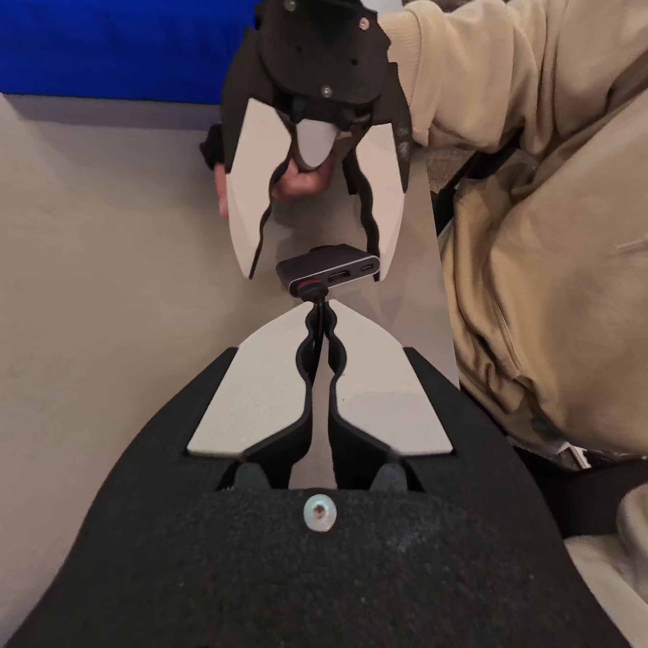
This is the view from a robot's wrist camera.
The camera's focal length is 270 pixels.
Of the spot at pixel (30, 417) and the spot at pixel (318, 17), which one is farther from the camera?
the spot at pixel (30, 417)
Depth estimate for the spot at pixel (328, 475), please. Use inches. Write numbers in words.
ten inches
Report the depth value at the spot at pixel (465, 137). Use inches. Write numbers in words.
twelve inches
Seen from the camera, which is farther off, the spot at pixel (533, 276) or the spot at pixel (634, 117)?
the spot at pixel (533, 276)
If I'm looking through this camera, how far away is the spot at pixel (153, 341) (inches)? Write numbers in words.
ten inches
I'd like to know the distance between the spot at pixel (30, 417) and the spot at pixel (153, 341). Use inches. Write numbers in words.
four inches
